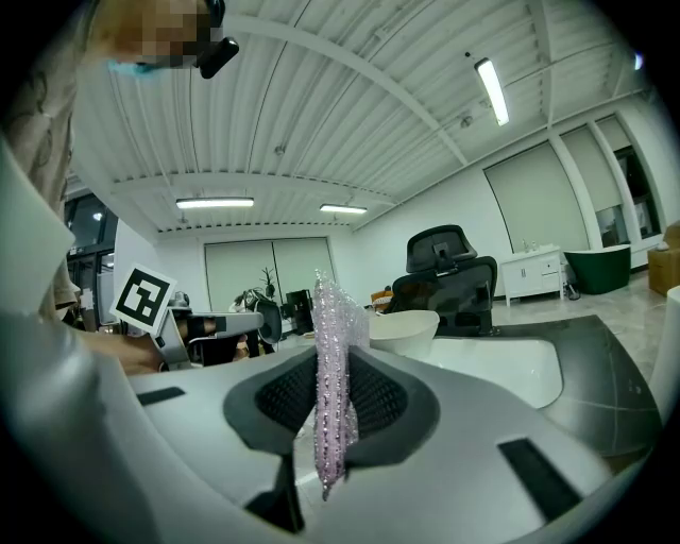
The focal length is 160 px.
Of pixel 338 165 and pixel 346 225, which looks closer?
pixel 338 165

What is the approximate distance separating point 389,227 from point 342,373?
4740 mm

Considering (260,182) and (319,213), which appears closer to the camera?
(260,182)

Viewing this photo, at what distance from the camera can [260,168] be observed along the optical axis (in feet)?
6.779

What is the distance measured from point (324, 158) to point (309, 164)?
24.9cm

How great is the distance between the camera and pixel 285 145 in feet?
5.801

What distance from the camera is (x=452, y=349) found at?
441 millimetres

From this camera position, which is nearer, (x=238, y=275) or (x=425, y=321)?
(x=425, y=321)

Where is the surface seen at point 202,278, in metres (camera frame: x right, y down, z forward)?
(-3.156, 0.253, 3.072)

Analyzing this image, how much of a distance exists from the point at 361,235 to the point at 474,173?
3609 millimetres

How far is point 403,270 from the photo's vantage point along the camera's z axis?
4208 mm

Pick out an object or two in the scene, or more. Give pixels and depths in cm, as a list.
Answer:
- scrubber [332,318]: 10.4 cm

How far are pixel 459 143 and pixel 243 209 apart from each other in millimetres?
4422

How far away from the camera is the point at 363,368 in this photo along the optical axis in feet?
0.269

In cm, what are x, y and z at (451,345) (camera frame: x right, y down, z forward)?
(39.7, 27.4, 46.3)

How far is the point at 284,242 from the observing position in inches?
172.65

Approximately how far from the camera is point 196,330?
141 mm

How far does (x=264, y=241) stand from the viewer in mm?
4081
